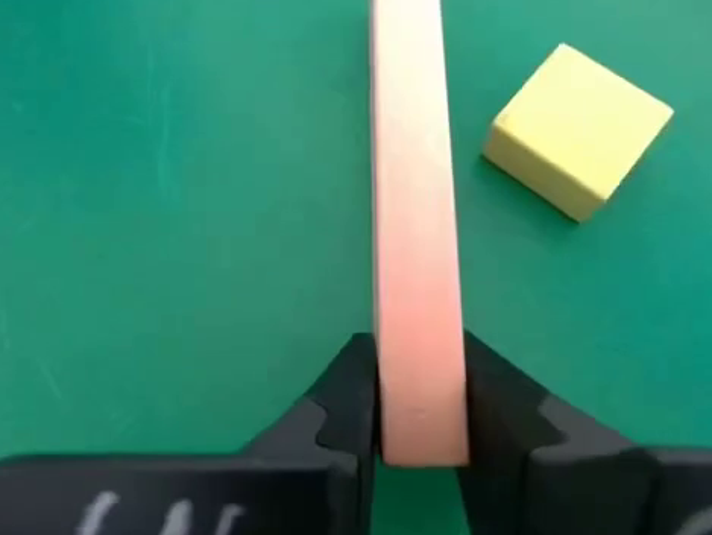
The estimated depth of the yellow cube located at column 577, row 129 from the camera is 11cm.
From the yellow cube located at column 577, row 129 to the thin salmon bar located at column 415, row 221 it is 4cm.
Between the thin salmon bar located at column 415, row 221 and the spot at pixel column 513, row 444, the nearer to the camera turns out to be the spot at pixel column 513, row 444.
